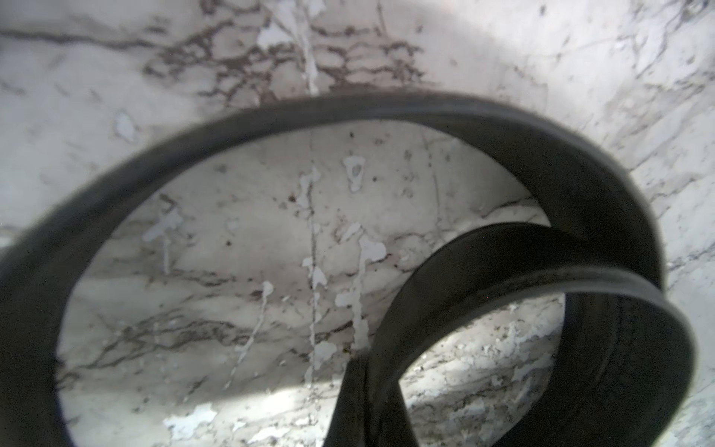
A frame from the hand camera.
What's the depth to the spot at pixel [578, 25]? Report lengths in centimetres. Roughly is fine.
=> 8
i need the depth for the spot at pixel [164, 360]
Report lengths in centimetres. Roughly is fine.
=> 8
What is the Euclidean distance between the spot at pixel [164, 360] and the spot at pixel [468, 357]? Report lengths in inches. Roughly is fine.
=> 5
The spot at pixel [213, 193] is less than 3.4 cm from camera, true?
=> No
